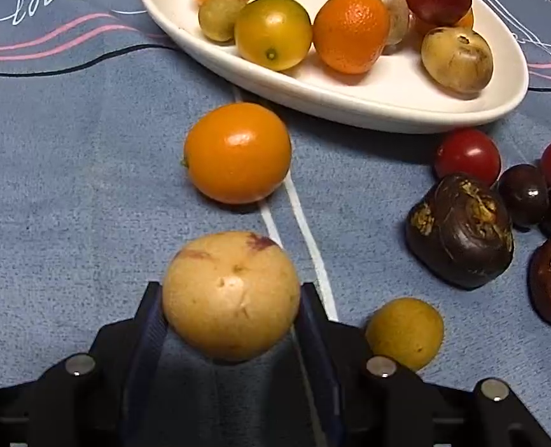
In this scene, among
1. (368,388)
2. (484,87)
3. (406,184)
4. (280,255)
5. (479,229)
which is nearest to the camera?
(368,388)

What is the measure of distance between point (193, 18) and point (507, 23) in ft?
0.99

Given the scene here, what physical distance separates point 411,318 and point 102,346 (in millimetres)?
88

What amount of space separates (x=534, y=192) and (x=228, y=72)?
0.495 feet

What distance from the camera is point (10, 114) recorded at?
0.499ft

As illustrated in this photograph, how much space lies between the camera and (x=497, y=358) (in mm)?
131

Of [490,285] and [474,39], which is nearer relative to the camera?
[490,285]

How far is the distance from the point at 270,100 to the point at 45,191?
10.2cm

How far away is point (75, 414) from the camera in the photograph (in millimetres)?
61

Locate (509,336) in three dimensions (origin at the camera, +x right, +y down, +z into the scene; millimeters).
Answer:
(97, 48, 136)

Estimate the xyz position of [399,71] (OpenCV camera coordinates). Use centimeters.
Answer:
(7.5, -8.7, 20.9)

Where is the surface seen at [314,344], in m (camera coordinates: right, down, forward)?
(0.011, 0.031, 0.097)

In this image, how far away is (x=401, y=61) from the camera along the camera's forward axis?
8.49 inches

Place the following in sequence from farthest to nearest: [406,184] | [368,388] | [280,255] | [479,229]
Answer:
[406,184], [479,229], [280,255], [368,388]

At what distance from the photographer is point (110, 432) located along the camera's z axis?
0.205ft

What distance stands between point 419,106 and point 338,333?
14.5cm

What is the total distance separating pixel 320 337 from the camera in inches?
3.79

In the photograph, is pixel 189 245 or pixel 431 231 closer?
pixel 189 245

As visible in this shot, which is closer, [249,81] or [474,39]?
[249,81]

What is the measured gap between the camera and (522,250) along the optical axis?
0.16 meters

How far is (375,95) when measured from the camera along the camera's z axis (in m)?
0.19

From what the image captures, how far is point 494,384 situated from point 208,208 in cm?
11.3

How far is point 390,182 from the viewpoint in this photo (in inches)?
6.63
